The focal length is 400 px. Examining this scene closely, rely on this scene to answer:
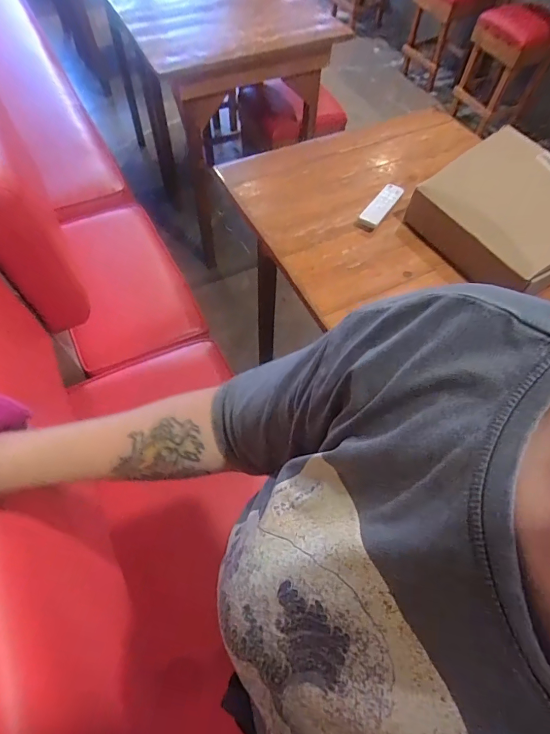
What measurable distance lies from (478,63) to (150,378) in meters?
2.51

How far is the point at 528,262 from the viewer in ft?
2.26

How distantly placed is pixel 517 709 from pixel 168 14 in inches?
62.64

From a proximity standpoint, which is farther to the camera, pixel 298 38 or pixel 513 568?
pixel 298 38

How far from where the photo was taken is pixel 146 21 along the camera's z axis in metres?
1.18

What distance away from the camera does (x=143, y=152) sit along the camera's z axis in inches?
84.02

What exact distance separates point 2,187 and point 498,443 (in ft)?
2.17

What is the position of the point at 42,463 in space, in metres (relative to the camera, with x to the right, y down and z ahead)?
(-0.187, 0.078, 0.322)

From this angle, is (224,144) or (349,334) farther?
(224,144)

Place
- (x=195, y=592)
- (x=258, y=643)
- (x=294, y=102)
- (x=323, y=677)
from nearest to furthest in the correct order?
1. (x=323, y=677)
2. (x=258, y=643)
3. (x=195, y=592)
4. (x=294, y=102)

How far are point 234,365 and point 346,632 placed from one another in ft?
4.39

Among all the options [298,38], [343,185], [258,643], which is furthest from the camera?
[298,38]

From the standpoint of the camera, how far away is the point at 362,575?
20.6 cm

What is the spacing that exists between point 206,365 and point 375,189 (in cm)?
53.2

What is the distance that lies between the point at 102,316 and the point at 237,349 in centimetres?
55.9

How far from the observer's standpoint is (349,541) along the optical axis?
0.693 ft

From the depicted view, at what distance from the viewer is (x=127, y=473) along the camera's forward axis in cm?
34.9

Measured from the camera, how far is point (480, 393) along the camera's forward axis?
196mm

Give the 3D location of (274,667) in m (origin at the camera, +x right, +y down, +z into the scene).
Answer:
(0.000, 0.176, 0.234)

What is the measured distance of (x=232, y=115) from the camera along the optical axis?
2.16 meters

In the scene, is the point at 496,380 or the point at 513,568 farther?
the point at 496,380

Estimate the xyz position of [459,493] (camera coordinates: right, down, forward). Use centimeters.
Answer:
(8.4, 5.8, 18.2)

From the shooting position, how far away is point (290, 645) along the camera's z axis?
228mm
